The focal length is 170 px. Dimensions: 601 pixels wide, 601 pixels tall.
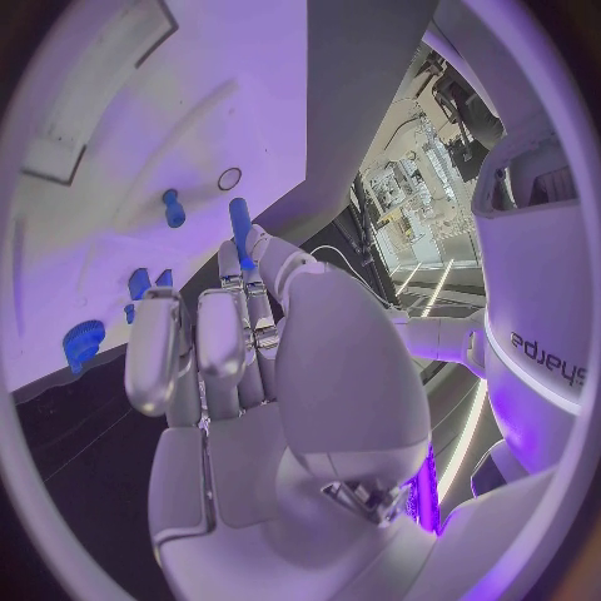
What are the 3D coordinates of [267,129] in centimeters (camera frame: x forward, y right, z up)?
(10.8, -2.2, 10.8)

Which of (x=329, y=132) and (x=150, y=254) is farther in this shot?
(x=329, y=132)

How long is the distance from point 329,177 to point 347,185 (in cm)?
12.0

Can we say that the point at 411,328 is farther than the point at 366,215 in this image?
No

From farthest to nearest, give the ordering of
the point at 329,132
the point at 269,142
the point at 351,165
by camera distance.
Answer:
1. the point at 351,165
2. the point at 329,132
3. the point at 269,142

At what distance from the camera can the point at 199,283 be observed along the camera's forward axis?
27.2 cm

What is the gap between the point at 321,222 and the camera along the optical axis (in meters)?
0.512

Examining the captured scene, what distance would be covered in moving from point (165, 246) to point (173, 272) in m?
0.056

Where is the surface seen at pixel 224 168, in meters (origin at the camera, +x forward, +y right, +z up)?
(0.113, -0.055, 0.083)

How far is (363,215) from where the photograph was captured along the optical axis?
58.7 centimetres

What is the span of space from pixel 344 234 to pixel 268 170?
547 mm

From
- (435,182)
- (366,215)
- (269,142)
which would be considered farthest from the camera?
(435,182)

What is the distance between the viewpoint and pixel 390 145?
1802 mm

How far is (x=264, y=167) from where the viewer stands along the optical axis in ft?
0.481

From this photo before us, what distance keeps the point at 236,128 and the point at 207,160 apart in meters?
0.027

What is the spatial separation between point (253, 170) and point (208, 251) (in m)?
0.111

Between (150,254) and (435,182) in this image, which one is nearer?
(150,254)

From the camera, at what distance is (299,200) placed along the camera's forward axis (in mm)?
277

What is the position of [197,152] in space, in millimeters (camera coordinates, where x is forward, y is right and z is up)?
(84, -63, 77)

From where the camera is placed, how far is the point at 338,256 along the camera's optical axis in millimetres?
637

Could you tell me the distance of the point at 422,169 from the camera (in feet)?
6.191

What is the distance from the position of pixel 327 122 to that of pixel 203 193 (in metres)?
0.137

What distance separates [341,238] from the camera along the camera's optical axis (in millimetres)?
646
